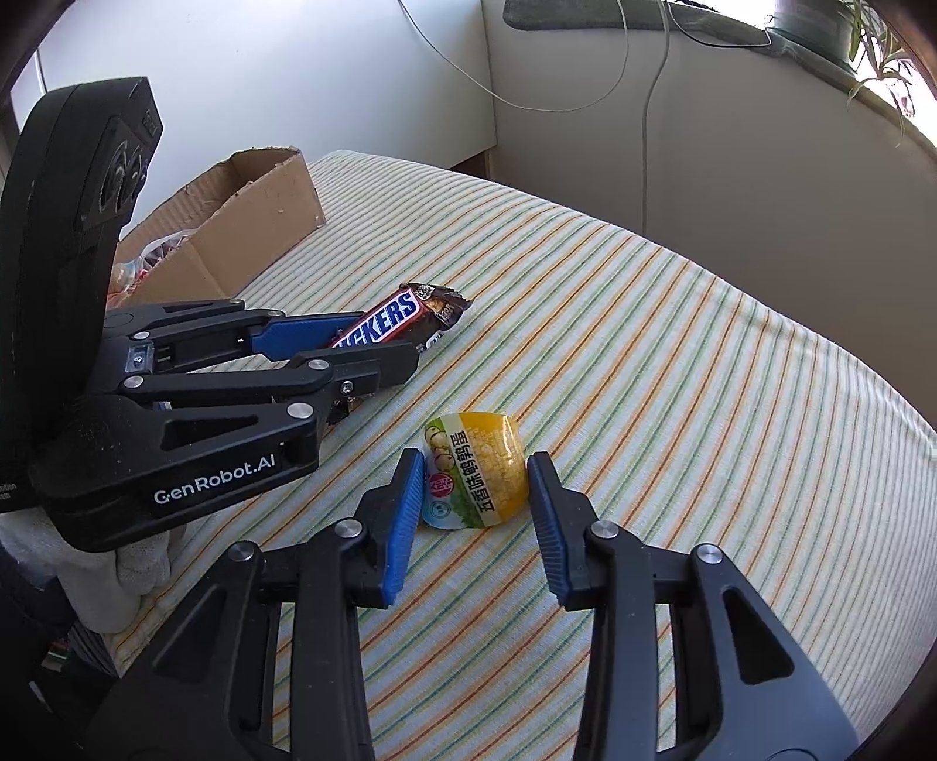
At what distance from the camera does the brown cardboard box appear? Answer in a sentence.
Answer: The distance from the camera to the brown cardboard box is 182 millimeters.
